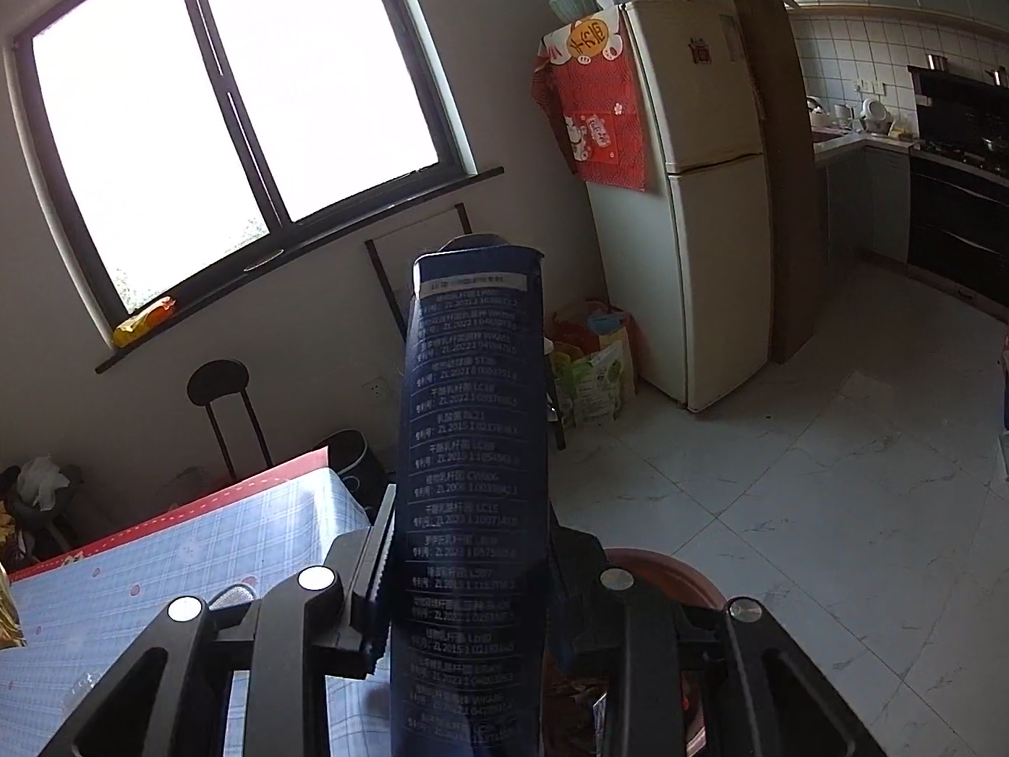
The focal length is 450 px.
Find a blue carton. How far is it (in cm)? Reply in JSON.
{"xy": [474, 478], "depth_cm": 8.9}
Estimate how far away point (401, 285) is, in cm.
149.6
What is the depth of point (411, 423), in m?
0.099
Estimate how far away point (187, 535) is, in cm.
61.0
